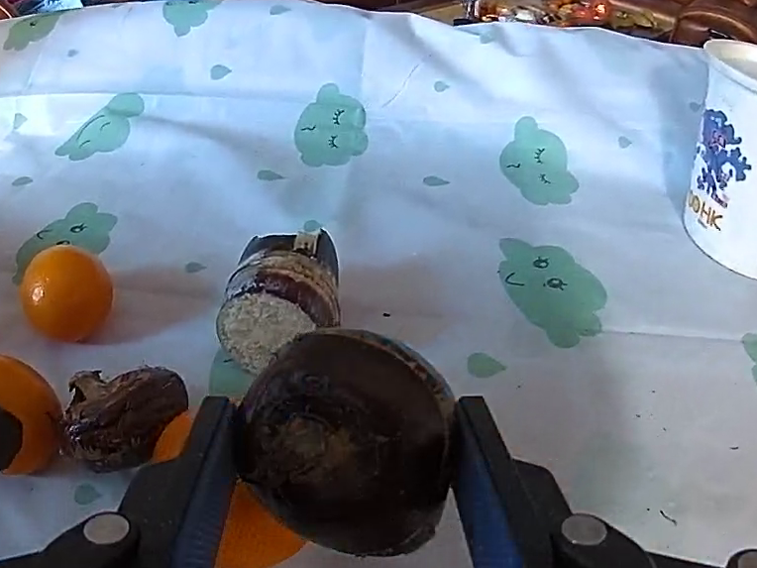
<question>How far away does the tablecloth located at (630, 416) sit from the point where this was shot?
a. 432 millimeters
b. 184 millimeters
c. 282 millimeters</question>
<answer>b</answer>
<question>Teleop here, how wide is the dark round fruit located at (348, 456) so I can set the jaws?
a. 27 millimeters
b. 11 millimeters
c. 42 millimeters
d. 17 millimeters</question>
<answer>c</answer>
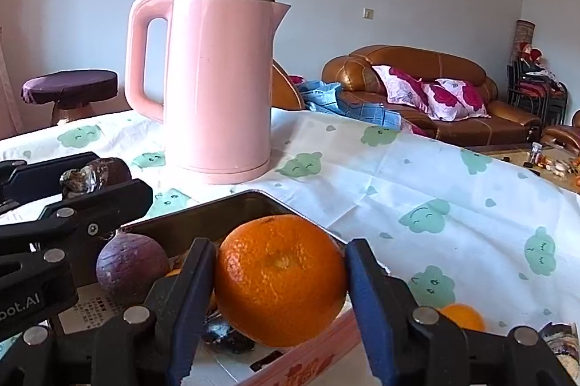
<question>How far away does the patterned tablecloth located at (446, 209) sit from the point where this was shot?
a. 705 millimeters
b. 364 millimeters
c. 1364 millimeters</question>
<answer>b</answer>
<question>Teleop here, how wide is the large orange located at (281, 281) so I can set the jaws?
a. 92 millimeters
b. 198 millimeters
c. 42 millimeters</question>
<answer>c</answer>
